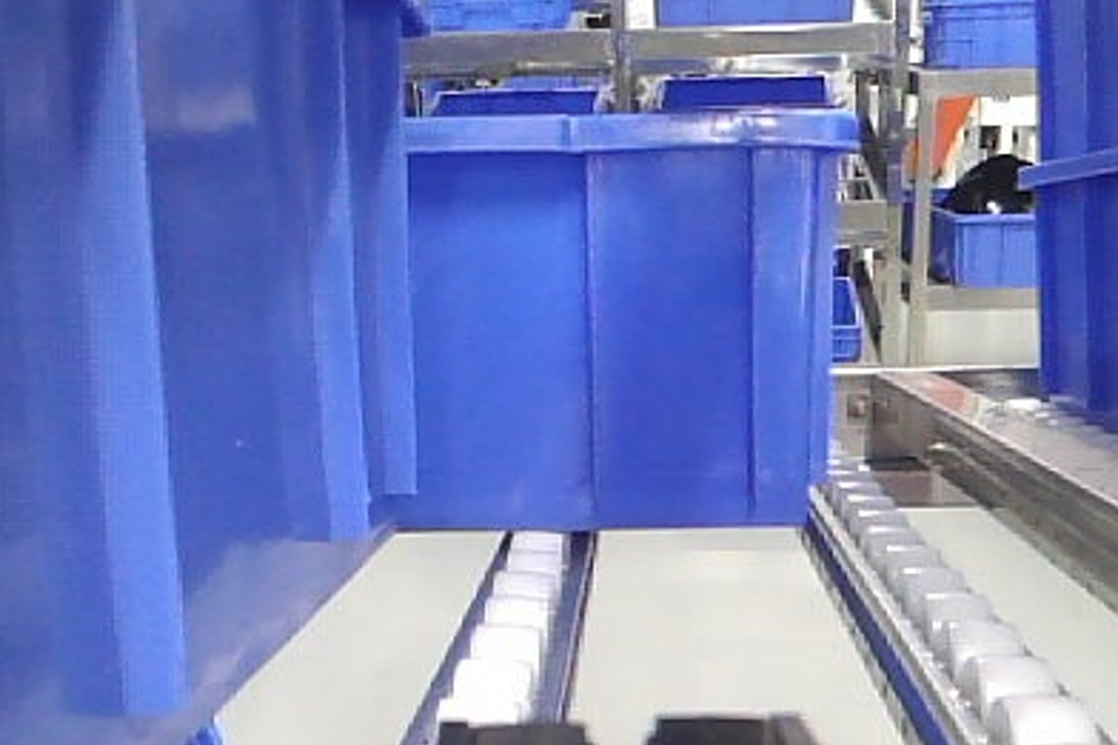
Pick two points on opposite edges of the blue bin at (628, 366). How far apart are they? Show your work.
Physical size ≈ 16.9 cm
Endpoints: (628, 115), (628, 523)
Apparent size = 523 - 115 = 408 px
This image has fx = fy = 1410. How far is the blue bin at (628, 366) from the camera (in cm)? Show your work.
Depth = focal length · physical size / apparent size = 1410 · 16.9 / 408 = 58.4 cm
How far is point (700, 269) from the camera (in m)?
0.58
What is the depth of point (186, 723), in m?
0.27
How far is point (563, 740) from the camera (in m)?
0.11
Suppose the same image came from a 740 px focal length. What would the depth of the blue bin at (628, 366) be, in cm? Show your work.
Depth = focal length · physical size / apparent size = 740 · 16.9 / 408 = 30.7 cm
